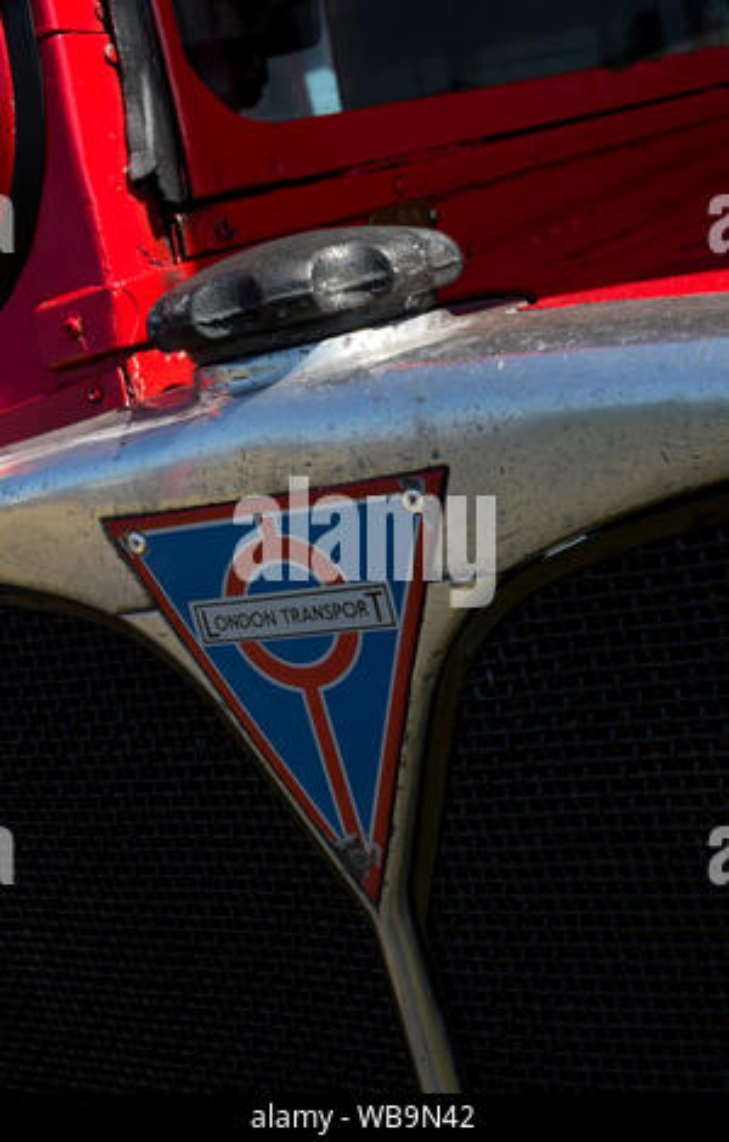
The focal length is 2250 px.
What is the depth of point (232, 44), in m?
1.140
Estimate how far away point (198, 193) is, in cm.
114.0
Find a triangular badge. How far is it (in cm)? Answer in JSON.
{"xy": [304, 635], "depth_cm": 86.9}
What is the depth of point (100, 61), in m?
1.110
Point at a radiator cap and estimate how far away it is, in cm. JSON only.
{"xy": [304, 290], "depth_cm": 85.3}
